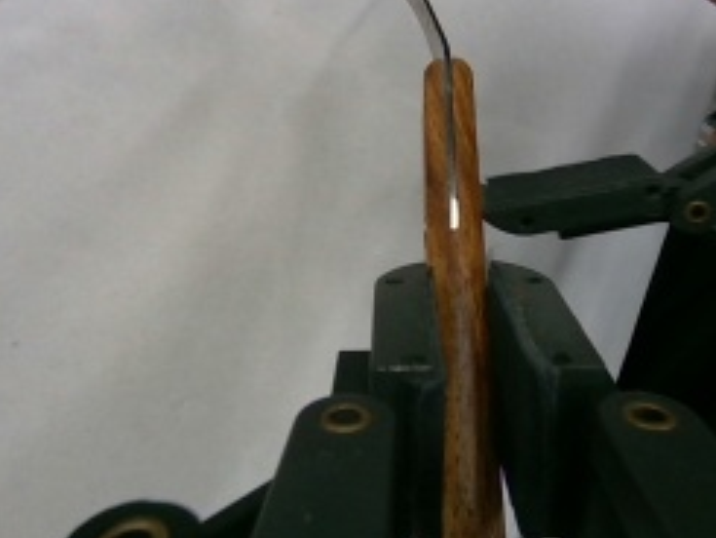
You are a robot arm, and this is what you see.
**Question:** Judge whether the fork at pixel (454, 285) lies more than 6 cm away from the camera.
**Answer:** yes

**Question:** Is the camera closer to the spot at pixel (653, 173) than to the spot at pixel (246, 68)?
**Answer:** yes

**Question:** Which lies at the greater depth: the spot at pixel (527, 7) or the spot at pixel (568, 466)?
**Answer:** the spot at pixel (527, 7)

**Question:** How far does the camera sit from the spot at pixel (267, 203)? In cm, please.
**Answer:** approx. 18.7 cm

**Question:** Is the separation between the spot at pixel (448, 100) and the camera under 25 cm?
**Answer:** yes

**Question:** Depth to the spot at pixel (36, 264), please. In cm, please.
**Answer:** approx. 16.6 cm

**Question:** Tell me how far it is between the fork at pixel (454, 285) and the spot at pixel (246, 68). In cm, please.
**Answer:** approx. 13.8 cm

